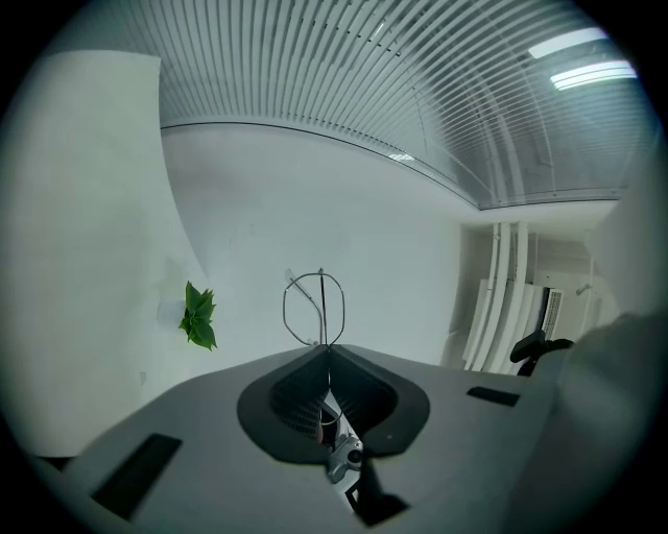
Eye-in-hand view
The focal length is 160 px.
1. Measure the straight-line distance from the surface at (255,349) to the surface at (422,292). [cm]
109.9
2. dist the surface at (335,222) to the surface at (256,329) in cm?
61.9
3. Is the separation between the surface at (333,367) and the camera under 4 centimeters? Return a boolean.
False
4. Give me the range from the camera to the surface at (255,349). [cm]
63.9
